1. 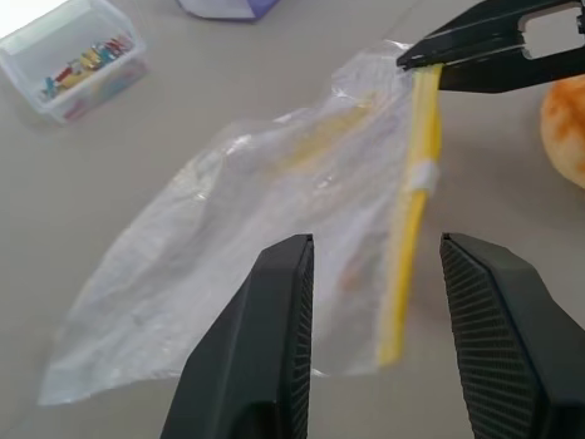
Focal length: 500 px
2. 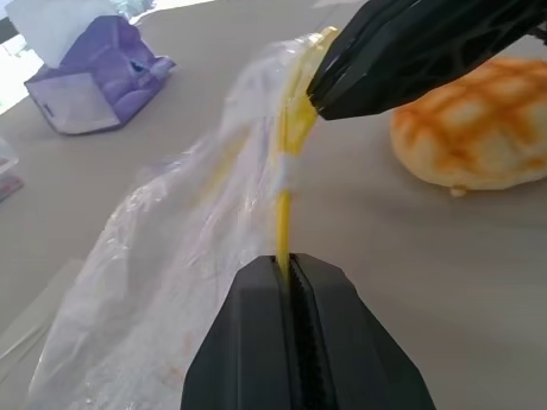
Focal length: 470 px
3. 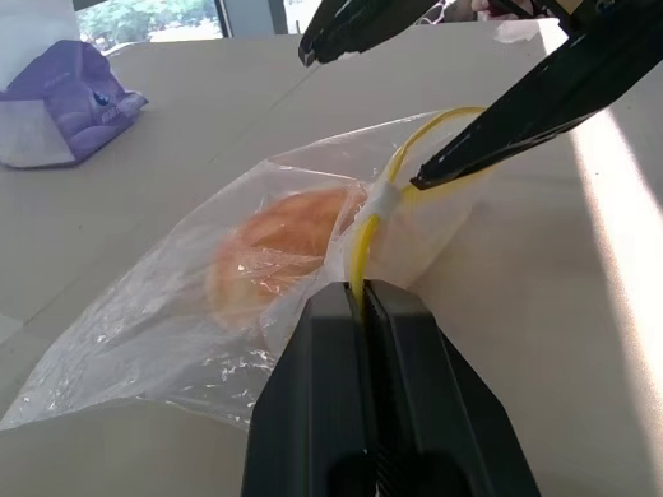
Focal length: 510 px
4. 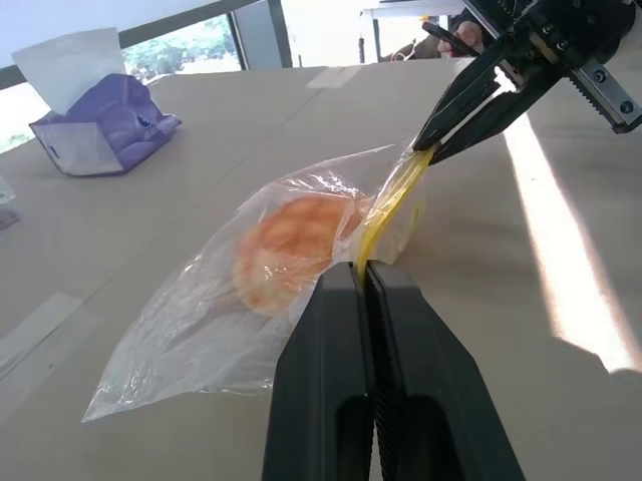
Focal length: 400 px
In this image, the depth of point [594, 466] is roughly 0.13 m.
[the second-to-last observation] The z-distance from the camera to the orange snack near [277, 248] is 0.19 m.
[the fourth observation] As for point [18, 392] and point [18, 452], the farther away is point [18, 392].
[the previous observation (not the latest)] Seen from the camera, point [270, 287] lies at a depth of 0.18 m.
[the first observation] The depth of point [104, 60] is 0.43 m.
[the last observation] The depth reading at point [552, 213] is 0.24 m.
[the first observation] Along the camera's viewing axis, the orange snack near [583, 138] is 0.23 m out.
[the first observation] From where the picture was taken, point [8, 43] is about 0.44 m away.
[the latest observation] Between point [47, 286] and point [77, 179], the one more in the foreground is point [47, 286].
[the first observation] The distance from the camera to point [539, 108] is 0.28 m.
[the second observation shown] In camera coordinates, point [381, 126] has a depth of 0.30 m.
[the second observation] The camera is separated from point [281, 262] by 0.09 m.
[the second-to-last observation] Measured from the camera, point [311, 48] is 0.11 m away.
